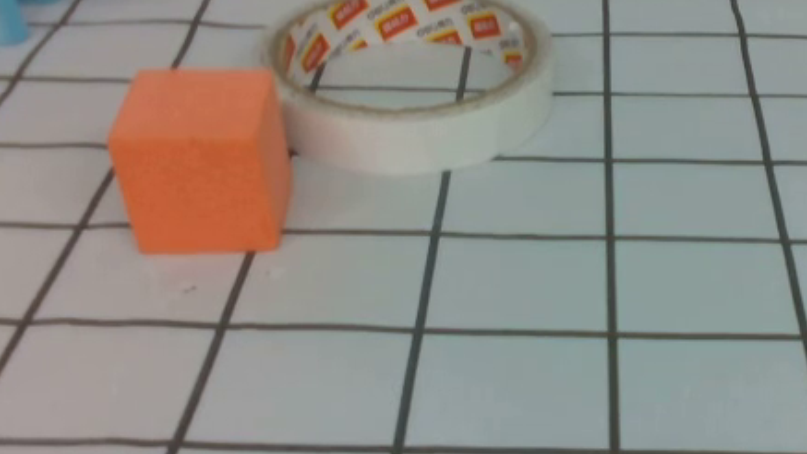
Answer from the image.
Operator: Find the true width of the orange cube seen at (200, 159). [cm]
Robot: about 4.5 cm
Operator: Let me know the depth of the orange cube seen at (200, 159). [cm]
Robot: about 26.6 cm
